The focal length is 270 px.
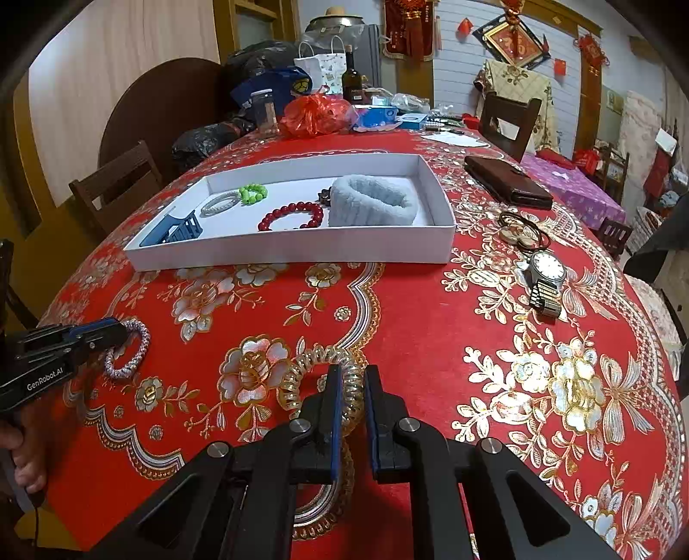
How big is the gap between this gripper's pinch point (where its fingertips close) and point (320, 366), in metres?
0.021

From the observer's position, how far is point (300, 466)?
6.5 cm

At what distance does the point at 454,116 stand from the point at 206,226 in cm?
105.1

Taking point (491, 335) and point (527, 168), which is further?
point (527, 168)

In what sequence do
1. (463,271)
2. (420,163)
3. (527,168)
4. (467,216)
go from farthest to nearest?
(527,168) → (420,163) → (467,216) → (463,271)

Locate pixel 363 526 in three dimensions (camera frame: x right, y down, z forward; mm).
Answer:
(7, 95, 86)

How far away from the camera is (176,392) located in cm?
13.6

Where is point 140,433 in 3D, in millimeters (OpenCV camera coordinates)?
(-130, 80, 115)

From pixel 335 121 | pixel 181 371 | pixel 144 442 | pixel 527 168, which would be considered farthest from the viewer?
pixel 527 168

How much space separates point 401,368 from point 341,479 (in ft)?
0.219

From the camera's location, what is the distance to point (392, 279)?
0.190m

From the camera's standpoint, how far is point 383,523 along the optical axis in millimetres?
86

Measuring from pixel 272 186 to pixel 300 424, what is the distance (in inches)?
13.99

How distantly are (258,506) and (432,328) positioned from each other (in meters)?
0.137

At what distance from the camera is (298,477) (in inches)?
2.52

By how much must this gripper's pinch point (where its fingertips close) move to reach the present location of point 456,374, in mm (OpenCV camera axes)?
(59, 1, 4)

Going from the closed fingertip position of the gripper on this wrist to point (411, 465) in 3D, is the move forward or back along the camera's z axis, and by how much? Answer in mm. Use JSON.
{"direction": "back", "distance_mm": 64}

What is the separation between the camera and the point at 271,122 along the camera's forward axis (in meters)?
0.701

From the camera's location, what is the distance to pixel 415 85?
187.6 cm

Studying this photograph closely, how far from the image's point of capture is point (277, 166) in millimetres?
343

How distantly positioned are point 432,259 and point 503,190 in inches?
7.85

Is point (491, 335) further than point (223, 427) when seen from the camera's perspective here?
Yes

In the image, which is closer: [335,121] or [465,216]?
[465,216]

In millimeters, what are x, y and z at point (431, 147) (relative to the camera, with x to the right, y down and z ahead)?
(178, -333, 469)

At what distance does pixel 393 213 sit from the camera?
176 mm

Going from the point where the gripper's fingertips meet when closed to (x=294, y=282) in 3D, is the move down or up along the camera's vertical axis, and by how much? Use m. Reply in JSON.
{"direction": "up", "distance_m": 0.054}

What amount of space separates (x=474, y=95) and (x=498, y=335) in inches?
117.04
